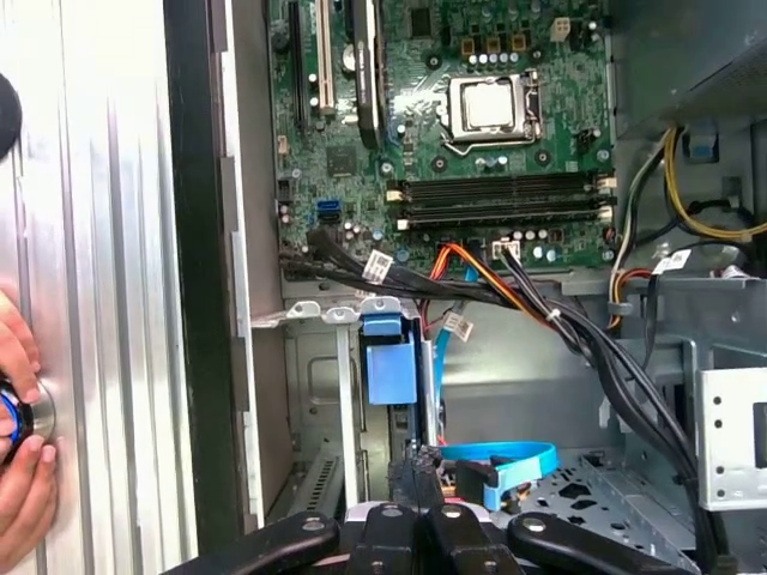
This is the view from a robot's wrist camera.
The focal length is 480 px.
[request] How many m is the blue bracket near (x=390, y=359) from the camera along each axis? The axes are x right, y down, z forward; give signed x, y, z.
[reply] (0.003, 0.030, 0.210)
